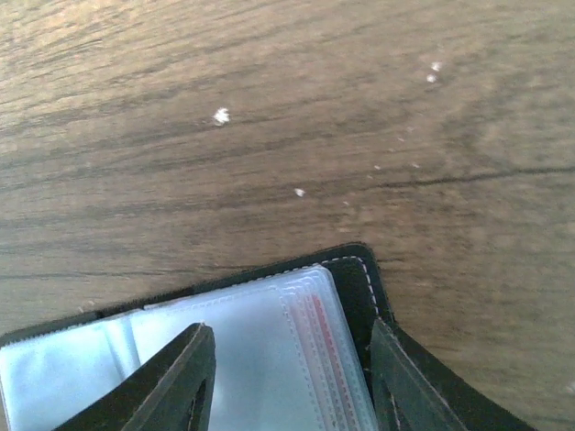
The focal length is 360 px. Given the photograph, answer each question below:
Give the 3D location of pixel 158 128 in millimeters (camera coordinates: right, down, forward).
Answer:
(-44, -29, 121)

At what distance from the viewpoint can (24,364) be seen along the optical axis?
5.51 inches

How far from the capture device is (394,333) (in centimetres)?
8.5

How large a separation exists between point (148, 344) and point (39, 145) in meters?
0.09

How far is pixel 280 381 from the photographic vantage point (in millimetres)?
107

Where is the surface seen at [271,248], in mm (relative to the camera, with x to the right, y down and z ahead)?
(-5, 10, 109)

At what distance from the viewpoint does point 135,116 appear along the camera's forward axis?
12.4cm

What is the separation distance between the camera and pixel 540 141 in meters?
0.09

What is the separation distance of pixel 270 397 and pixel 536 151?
99 millimetres

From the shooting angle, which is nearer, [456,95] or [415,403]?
[415,403]

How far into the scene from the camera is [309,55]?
0.338 feet

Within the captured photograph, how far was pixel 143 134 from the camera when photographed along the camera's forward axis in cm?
12.3

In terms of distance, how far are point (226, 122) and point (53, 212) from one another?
81 millimetres

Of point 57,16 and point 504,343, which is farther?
point 57,16

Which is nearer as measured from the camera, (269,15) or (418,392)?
(418,392)

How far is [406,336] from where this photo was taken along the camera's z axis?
8.3 centimetres

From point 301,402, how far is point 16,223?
0.433 ft

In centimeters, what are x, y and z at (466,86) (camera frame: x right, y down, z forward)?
(4.5, -3.3, 9.0)

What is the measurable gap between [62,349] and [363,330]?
4.48 inches

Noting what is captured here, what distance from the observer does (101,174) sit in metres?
0.13

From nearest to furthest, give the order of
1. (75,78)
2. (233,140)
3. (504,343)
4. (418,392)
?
(418,392) → (504,343) → (233,140) → (75,78)

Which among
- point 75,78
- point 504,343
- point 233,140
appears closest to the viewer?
point 504,343
